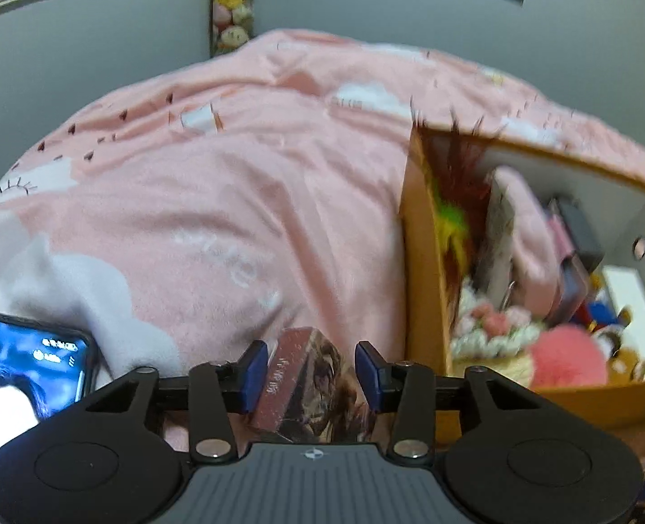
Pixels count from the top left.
Input: Depth to the surface at (383, 297), please. Answer in centimetres.
Output: 23.2 centimeters.
Input: Report the depth value at the surface at (219, 110). Answer in centimetres.
Output: 36.0 centimeters.
Input: What's the depth to the surface at (251, 103) (centimetres)?
Output: 38.1 centimeters.
Input: closer to camera: the surface at (352, 259) or the surface at (244, 126)?
Output: The surface at (352, 259).
Input: What's the depth to the surface at (172, 259) (centimetres)?
Output: 13.6 centimeters.
